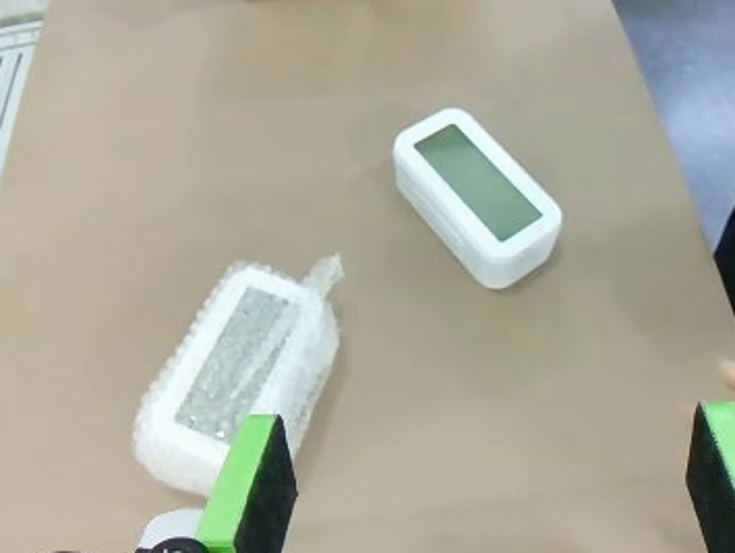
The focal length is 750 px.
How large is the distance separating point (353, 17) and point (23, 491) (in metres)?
0.51

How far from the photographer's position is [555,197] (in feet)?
1.93

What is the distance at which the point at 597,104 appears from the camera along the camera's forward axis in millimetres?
635

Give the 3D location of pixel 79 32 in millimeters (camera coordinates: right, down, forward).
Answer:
(-306, -245, 722)

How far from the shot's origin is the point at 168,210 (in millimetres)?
607

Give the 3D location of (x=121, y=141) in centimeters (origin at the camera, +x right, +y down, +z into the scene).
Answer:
(-22.2, -11.5, 64.6)

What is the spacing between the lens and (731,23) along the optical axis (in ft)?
6.36

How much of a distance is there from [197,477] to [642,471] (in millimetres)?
289

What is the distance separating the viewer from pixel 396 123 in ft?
2.09

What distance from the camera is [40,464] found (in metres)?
0.51

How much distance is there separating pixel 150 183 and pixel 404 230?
0.22m

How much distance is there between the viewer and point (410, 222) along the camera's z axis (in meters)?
0.59

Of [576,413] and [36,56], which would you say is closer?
[576,413]

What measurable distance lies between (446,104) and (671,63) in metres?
1.50

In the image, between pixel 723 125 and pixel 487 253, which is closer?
pixel 487 253

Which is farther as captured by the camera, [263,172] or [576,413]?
[263,172]

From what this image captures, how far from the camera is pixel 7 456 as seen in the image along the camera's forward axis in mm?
510
